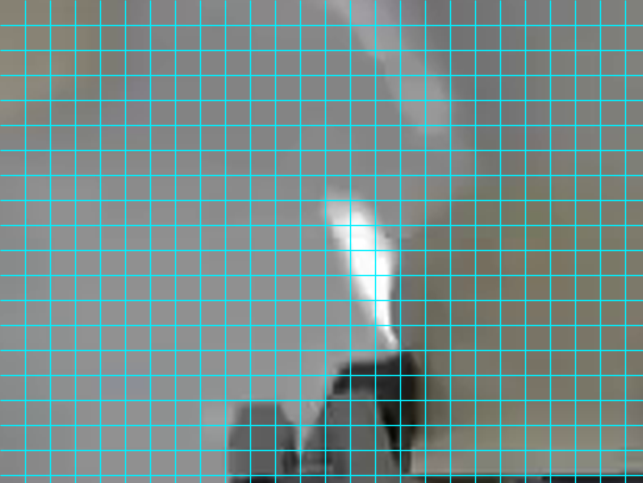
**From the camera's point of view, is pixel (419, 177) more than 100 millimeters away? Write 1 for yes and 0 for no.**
1

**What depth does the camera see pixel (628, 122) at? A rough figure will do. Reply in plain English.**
Roughly 354 millimeters from the viewpoint.

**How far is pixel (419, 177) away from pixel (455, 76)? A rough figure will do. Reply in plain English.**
Straight line: 36 millimeters.

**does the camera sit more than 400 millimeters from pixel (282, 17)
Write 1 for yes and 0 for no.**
0

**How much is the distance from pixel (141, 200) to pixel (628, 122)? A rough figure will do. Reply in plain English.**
That's roughly 161 millimeters.

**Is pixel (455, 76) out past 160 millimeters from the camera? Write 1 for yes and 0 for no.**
1

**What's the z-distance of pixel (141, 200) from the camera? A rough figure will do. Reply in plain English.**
Pixel (141, 200) sits about 321 millimeters away.

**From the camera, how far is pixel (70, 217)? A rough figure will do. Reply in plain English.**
Depth: 318 millimeters.

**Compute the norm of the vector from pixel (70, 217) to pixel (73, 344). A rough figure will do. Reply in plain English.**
The distance is about 36 millimeters.

